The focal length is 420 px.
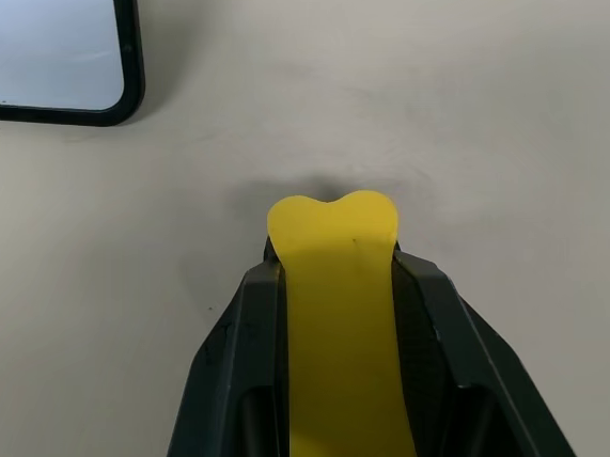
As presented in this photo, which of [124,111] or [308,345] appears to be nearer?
[308,345]

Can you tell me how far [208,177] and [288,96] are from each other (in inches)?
1.35

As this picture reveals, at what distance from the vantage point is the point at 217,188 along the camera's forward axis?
128 mm

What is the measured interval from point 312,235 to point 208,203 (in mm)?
48

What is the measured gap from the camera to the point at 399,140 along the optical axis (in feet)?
0.422

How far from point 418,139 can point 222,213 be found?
63mm

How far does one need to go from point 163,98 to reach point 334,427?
100mm

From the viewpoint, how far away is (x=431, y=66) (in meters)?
0.126

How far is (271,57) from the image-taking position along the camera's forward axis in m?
0.122

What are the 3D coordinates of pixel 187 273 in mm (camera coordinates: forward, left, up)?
(123, 35, -13)

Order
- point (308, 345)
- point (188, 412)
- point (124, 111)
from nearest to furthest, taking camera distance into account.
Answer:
1. point (188, 412)
2. point (308, 345)
3. point (124, 111)

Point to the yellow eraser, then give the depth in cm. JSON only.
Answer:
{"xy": [338, 329], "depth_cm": 8.5}

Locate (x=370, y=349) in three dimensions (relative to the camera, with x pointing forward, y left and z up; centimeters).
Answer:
(8.4, -1.3, -2.4)

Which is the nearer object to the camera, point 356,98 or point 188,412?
point 188,412

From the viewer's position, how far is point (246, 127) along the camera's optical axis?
0.127 metres

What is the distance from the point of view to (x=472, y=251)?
12.9 cm

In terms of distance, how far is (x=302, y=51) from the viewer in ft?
0.403

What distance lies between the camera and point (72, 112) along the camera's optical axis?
0.387ft
